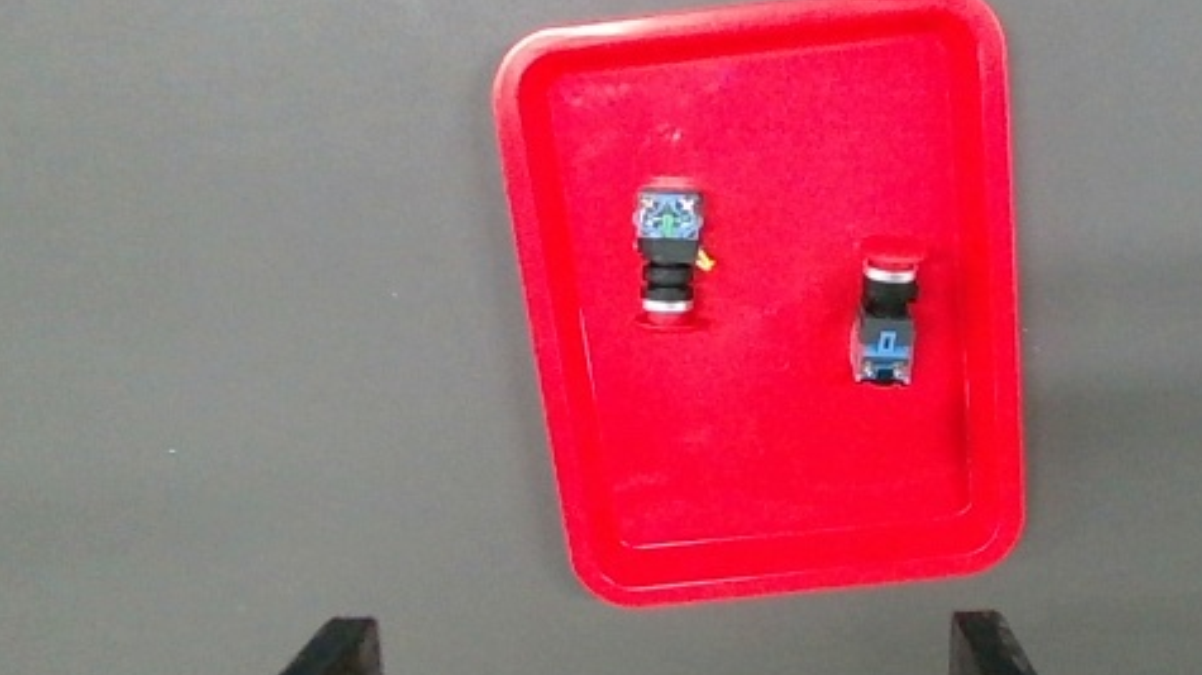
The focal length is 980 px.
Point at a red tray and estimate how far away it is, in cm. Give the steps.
Pixel: (727, 461)
Endpoints: (741, 5), (806, 588)
Apparent size = sqrt((806 - 741)^2 + (588 - 5)^2) = 587 px
Actual size: about 33.5 cm
Distance = focal length * actual size / apparent size = 980 * 33.5 / 587 = 55.9 cm
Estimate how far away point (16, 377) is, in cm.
57.2
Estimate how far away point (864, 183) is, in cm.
54.5
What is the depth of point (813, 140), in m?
0.539
